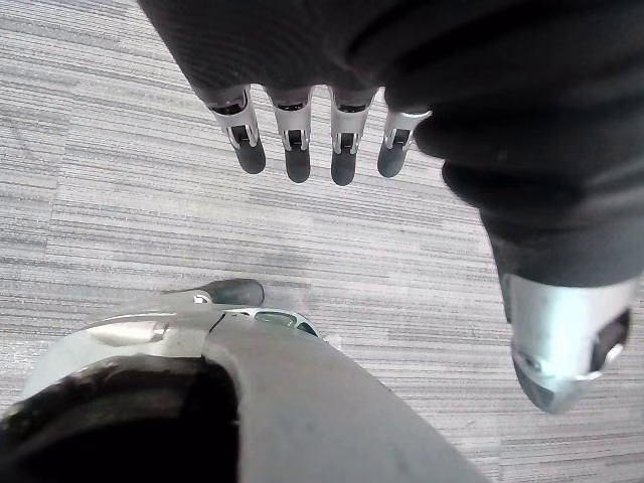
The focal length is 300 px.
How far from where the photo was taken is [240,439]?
9.1 centimetres

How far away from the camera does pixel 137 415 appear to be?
9.9 cm

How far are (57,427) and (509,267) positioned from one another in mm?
131

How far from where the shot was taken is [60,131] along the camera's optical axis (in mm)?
508

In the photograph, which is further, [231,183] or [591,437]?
[591,437]

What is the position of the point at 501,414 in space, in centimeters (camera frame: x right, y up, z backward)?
(39.8, -38.2, -71.6)

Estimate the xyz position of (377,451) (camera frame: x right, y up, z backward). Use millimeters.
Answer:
(13, -54, -82)

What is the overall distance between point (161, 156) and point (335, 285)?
399 millimetres

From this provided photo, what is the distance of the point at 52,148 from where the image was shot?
0.504 metres

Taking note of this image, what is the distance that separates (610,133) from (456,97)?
2.5 cm

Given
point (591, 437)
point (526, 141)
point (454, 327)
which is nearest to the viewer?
point (526, 141)

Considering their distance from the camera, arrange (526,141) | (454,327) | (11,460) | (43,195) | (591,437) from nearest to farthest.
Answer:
(526,141) < (11,460) < (43,195) < (454,327) < (591,437)

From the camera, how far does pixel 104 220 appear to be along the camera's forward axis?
51.7 centimetres

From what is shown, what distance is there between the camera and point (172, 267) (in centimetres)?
53.9

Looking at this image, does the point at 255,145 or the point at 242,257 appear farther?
the point at 242,257

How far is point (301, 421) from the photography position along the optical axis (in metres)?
0.089

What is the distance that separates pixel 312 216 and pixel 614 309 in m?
0.556

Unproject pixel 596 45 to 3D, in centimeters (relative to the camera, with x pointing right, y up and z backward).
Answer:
(3.7, 2.8, -4.2)

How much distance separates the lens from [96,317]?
506 mm

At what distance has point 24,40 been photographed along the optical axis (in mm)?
499

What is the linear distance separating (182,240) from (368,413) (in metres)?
0.532

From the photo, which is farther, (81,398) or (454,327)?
(454,327)

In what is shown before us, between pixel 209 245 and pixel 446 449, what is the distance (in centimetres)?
53.5
